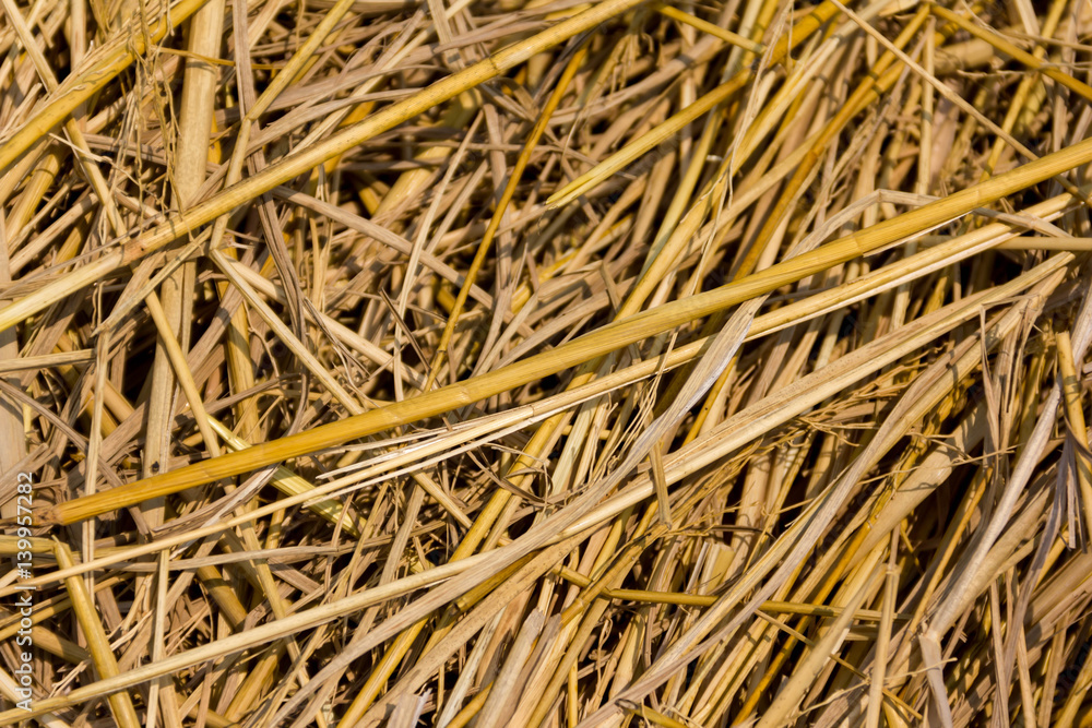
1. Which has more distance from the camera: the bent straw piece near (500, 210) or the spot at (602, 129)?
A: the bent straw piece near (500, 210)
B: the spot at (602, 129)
B: the spot at (602, 129)
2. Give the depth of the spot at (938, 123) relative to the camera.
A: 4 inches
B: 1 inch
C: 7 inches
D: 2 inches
C: 7 inches
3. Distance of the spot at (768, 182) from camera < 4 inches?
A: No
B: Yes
A: No
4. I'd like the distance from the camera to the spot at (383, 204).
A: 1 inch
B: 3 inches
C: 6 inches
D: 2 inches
C: 6 inches
